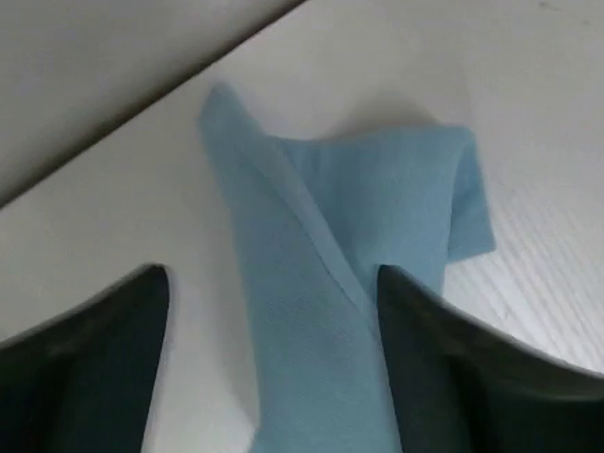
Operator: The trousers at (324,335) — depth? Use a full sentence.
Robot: Looking through the camera, the trousers at (324,335) are about 25.8 centimeters away.
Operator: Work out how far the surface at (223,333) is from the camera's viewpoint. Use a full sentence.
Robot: Relative to the camera, the surface at (223,333) sits at a depth of 26.7 centimeters.
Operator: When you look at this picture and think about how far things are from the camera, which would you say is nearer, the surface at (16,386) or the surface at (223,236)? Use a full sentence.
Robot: From the camera's viewpoint, the closer of the surface at (16,386) and the surface at (223,236) is the surface at (16,386).
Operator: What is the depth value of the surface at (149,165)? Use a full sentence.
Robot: Measured from the camera, the surface at (149,165) is 26.3 centimeters away.
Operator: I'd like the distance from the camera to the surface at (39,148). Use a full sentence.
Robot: The scene depth at the surface at (39,148) is 25.3 centimeters.
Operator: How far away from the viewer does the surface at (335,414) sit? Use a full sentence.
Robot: In this image, the depth of the surface at (335,414) is roughly 26.1 centimeters.
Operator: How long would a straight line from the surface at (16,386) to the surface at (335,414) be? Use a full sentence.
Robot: Measured point to point, the surface at (16,386) and the surface at (335,414) are 21.2 centimeters apart.
